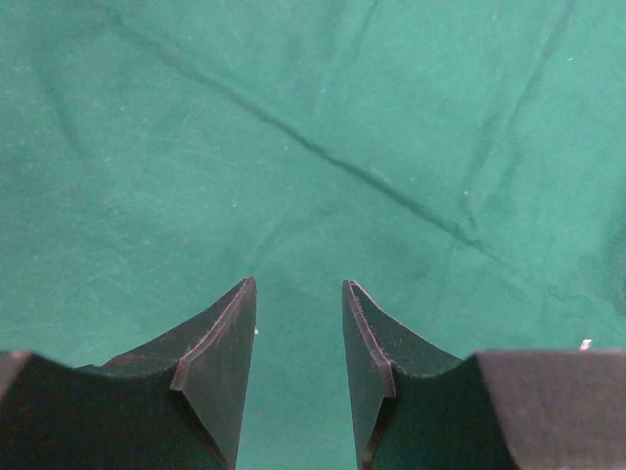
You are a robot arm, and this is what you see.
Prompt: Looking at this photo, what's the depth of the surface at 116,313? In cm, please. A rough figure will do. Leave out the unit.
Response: 25

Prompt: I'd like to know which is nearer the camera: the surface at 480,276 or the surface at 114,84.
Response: surface at 114,84

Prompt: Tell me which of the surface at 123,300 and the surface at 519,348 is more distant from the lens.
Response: surface at 519,348

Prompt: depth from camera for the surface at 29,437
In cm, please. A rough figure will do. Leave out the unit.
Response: 4

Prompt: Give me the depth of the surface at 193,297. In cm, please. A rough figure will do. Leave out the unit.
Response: 26

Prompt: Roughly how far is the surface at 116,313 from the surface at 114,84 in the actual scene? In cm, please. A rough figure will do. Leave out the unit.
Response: 14

